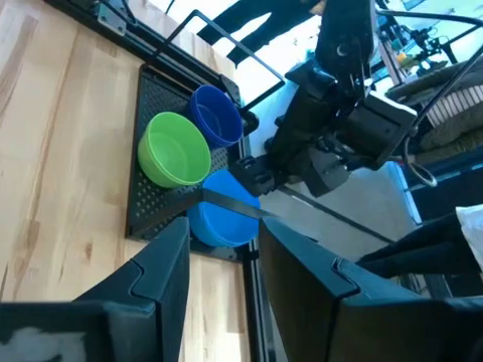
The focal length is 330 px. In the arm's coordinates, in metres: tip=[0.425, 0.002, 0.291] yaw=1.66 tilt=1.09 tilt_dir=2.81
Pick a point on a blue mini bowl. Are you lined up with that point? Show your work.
Blue mini bowl: at (229, 229)
Spot straight below the gripper: (12, 336)
Offset right in the picture ≈ 0.280 m
Offset up in the picture ≈ 0.187 m
Picture right, in the arm's axes = (cos(yaw), sin(yaw)) = (cos(1.66), sin(1.66)) = (-0.089, 0.996)
Picture up, in the arm's axes = (-sin(yaw), cos(yaw)) = (-0.996, -0.089)
Move = offset right × picture right + offset up × picture up = 0.280 × (-0.089, 0.996) + 0.187 × (-0.996, -0.089) = (-0.211, 0.262) m
New position = tip + move = (0.425, 0.002) + (-0.211, 0.262) = (0.214, 0.264) m
Length of the move = √((-0.211)² + 0.262²) = 0.336 m
Lined up (within 0.02 m)? 0.336 ≥ 0.02, so no
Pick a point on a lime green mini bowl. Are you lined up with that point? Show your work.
Lime green mini bowl: at (174, 155)
Spot straight below the gripper: (12, 336)
Offset right in the picture ≈ 0.162 m
Offset up in the picture ≈ 0.288 m
Picture right, in the arm's axes = (cos(yaw), sin(yaw)) = (cos(1.66), sin(1.66)) = (-0.089, 0.996)
Picture up, in the arm's axes = (-sin(yaw), cos(yaw)) = (-0.996, -0.089)
Move = offset right × picture right + offset up × picture up = 0.162 × (-0.089, 0.996) + 0.288 × (-0.996, -0.089) = (-0.301, 0.136) m
New position = tip + move = (0.425, 0.002) + (-0.301, 0.136) = (0.124, 0.138) m
Length of the move = √((-0.301)² + 0.136²) = 0.330 m
Lined up (within 0.02 m)? 0.330 ≥ 0.02, so no
